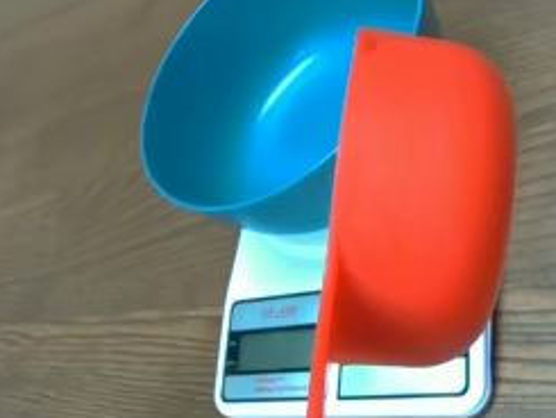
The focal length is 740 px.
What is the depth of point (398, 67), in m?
0.120
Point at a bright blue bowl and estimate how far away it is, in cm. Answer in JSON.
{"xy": [246, 94], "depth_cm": 43.3}
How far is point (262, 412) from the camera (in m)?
0.373
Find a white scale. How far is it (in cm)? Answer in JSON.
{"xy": [273, 298], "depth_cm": 39.4}
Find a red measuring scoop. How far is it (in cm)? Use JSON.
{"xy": [427, 128], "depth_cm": 11.4}
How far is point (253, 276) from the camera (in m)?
0.409
